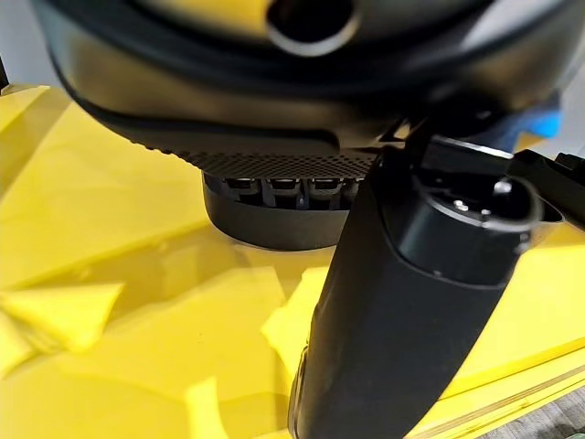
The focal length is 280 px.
**From where this photo was taken, how far away is the point at column 215, row 151?**
I'd say 7.2 centimeters.

**Of the point at column 142, row 51 and the point at column 336, row 167, is the latter farther from the camera? (Y/N)**
Y

**How far is the point at column 209, row 128 from me, looking through this camera?**
The depth is 6.3 centimeters.

**How far away from the viewer does the point at column 343, row 140 sit?**
Roughly 6.4 centimeters.

**What's the distance to the point at column 239, row 111 from the camera position?**
Depth: 5.8 centimeters.

**Tell me the distance between the point at column 239, row 111 and the point at column 209, row 128.**
Straight line: 1.0 centimeters.

